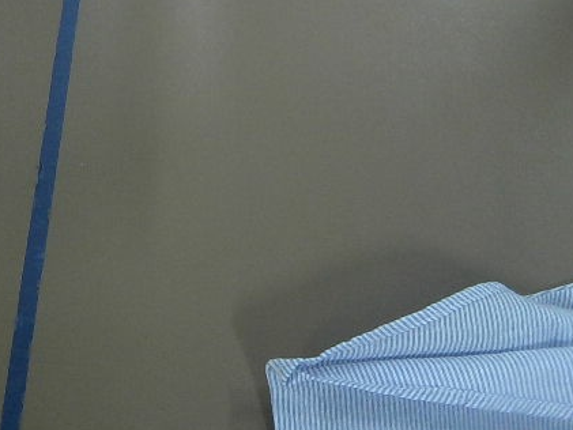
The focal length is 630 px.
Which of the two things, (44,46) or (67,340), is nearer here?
(67,340)

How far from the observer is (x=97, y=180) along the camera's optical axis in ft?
1.122

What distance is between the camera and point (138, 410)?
0.320m

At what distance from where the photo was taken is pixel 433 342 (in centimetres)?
33.5

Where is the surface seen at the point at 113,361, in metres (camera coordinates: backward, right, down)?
(-0.323, -0.088, 0.075)

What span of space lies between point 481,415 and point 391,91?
0.181 metres

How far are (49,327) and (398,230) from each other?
19.2cm

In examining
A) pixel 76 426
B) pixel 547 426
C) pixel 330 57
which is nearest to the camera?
pixel 76 426

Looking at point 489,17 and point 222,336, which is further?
point 489,17

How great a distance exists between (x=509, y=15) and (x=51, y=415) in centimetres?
34.5

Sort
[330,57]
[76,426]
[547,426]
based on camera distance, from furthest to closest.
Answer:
1. [330,57]
2. [547,426]
3. [76,426]

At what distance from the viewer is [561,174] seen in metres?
0.370

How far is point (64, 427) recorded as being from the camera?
1.031 feet

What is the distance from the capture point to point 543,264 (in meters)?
0.358

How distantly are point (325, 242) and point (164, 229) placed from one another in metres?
0.088

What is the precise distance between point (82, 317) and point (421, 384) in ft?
0.574

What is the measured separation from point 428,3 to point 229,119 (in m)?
0.143

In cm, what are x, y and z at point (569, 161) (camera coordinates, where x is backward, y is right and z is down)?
(-37.2, 16.1, -3.1)

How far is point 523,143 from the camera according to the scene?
1.219ft

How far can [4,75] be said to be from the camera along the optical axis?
349mm

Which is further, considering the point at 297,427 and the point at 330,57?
the point at 330,57

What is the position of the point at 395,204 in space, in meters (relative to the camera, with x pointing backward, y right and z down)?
(-0.356, 0.060, -0.006)

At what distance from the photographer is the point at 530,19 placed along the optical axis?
1.279 feet
